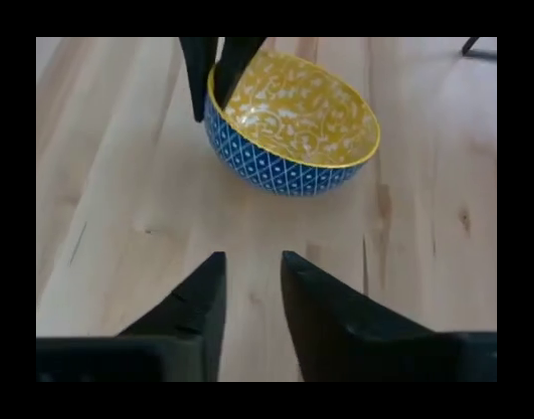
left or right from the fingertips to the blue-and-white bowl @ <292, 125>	Right
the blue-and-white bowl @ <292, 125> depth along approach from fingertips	0.174 m
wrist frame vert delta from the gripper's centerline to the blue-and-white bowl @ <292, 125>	Up: 0.031 m
